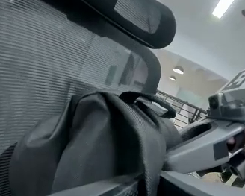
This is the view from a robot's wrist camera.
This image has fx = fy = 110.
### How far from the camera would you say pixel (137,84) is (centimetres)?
Roughly 36.2 cm

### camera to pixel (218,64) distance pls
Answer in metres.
Roughly 2.334 m

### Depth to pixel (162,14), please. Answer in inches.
Roughly 10.5 in

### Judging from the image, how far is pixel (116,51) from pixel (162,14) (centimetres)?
Roughly 16.2 cm

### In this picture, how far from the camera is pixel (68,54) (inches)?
Roughly 8.7 in

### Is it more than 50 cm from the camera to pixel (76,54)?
No

